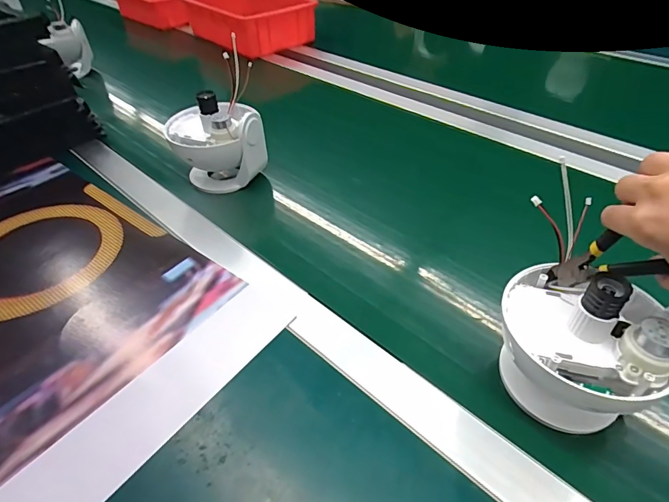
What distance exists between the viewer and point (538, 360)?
0.881 ft

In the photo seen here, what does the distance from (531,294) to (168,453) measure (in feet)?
0.962

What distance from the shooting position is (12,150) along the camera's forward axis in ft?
1.848

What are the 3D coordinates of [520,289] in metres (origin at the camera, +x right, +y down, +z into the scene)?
(0.146, 0.030, 0.319)

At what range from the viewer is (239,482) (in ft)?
0.951

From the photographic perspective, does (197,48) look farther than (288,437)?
Yes

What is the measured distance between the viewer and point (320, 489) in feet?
0.933

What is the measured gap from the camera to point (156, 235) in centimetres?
48.0

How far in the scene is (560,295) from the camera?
31.6 cm

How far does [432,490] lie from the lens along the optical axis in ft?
0.912

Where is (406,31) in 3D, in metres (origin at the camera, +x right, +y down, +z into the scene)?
(0.277, -0.838, 1.543)

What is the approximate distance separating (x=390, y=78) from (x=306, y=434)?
71.3cm

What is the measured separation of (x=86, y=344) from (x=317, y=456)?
8.99 inches

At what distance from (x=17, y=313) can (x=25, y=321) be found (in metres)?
0.020

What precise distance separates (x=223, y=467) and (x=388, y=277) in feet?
0.730

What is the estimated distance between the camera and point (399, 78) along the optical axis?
0.816m

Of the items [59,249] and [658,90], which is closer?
[59,249]

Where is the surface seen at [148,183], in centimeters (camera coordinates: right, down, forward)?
(-25.5, -9.3, 57.4)

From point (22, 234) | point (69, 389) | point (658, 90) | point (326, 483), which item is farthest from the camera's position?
point (658, 90)

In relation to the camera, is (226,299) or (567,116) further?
(567,116)

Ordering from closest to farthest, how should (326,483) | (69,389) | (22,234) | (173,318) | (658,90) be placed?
(326,483) < (69,389) < (173,318) < (22,234) < (658,90)

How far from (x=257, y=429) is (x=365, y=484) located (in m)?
0.088

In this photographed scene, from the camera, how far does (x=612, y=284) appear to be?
0.266 m
